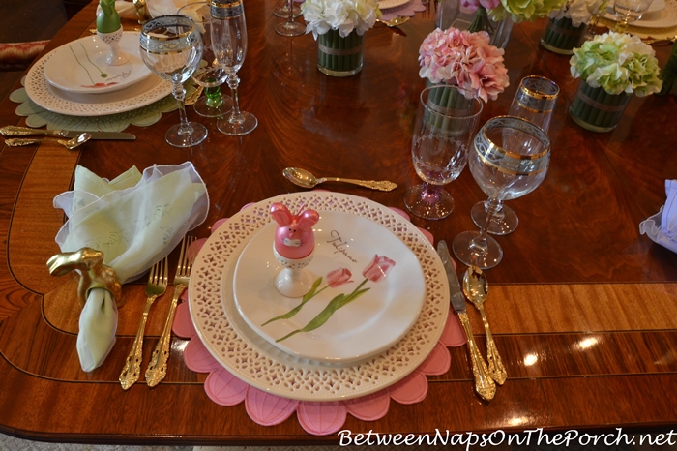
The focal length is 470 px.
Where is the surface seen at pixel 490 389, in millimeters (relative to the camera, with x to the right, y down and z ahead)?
(175, 189, 546)

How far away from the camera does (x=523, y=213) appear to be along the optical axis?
2.58 feet

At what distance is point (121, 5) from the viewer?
1146 millimetres

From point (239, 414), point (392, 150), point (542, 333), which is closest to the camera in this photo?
point (239, 414)

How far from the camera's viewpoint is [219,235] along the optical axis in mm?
666

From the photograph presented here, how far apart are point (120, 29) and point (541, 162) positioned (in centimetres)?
87

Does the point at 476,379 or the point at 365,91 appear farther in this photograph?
the point at 365,91

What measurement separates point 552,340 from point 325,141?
512mm

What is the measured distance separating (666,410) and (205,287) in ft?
1.88

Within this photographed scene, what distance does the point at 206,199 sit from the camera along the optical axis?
0.72m

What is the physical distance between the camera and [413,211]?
76 cm

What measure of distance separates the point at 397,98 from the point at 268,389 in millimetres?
705

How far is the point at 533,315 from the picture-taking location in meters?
0.63

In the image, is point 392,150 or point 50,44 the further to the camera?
point 50,44

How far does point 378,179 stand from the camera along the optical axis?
2.70 ft

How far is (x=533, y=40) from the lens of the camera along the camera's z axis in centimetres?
125

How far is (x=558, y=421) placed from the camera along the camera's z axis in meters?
0.54

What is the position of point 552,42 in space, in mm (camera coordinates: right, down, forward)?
(536, -458, 1188)

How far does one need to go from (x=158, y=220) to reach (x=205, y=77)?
1.37ft

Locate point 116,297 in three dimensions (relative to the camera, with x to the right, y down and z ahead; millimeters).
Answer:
(-283, 92, 606)

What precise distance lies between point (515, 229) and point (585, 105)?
38cm

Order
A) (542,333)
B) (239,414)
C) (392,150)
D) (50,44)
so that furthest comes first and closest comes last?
(50,44)
(392,150)
(542,333)
(239,414)

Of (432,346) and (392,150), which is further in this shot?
(392,150)
